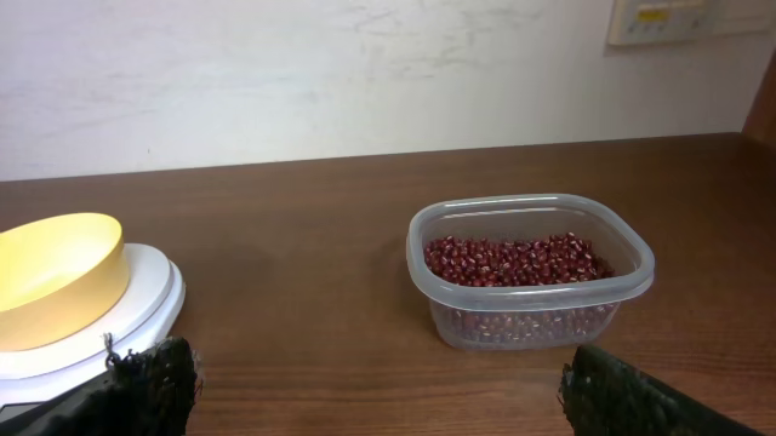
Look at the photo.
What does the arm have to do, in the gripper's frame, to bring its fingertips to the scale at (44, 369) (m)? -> 0.230 m left, 0.131 m down and 0.123 m forward
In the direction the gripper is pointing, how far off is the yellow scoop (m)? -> 0.213 m
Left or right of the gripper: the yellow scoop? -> Left
